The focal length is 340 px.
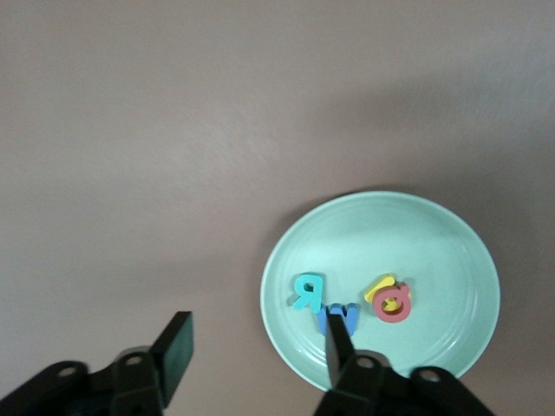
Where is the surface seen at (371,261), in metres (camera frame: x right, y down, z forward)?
(0.083, 0.045, 0.304)

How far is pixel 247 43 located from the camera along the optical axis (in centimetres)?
28.1

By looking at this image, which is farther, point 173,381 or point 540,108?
point 540,108

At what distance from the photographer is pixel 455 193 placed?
28.6cm

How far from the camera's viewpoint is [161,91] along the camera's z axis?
0.299 metres

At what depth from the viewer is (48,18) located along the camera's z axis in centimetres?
29.8

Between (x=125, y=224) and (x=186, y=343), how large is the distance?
0.711 feet

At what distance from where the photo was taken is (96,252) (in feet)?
1.125

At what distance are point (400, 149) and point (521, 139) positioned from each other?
0.313 feet

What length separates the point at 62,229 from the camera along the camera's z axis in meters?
0.342

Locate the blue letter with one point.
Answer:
(351, 319)

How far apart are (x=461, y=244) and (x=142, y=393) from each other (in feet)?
0.876

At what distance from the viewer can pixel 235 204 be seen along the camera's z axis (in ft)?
1.028

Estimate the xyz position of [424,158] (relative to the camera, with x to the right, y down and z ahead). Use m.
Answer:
(0.122, -0.045, 0.283)

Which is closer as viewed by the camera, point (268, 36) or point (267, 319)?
point (268, 36)

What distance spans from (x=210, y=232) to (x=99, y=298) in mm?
148

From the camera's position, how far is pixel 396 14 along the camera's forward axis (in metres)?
0.263

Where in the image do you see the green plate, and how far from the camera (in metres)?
(433, 243), 0.289 metres
